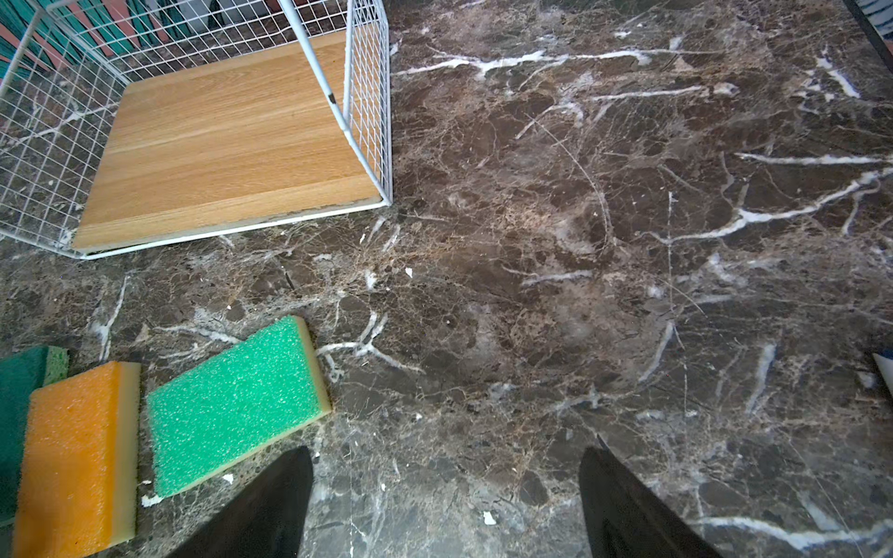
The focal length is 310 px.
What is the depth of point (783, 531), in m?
0.163
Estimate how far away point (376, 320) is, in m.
0.234
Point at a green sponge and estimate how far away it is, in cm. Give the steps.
Location: (252, 394)
Opposite edges: (153, 448), (316, 359)
Apparent size = √((316 − 153)² + (448 − 359)²) = 186 px
Physical size ≈ 12.2 cm
Distance from the camera = focal length × physical size / apparent size = 310 × 12.2 / 186 = 20.3 cm
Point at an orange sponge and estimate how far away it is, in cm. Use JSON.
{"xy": [76, 516], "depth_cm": 21.0}
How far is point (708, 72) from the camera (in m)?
0.248
